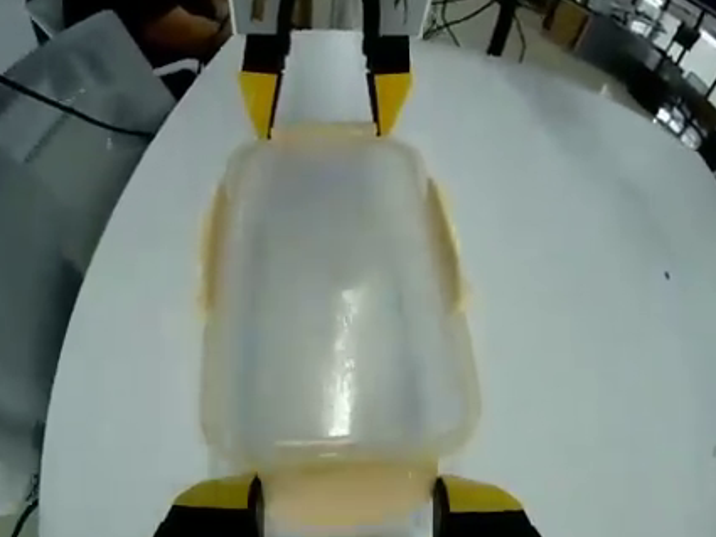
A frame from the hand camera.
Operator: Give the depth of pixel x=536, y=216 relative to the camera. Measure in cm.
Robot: The camera is 31.5 centimeters from pixel x=536, y=216.
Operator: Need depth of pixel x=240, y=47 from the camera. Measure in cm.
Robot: About 48.8 centimeters.
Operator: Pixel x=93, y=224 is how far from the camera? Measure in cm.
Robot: Roughly 28.4 centimeters from the viewpoint.
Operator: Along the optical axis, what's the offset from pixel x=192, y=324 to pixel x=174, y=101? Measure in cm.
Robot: Pixel x=174, y=101 sits 16.3 centimeters further back.
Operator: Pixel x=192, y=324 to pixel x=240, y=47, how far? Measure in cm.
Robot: Around 49.7 centimeters.
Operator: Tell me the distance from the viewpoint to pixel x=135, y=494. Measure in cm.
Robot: Looks like 15.0 centimeters.
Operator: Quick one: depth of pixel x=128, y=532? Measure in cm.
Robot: It's roughly 13.4 centimeters from the lens.
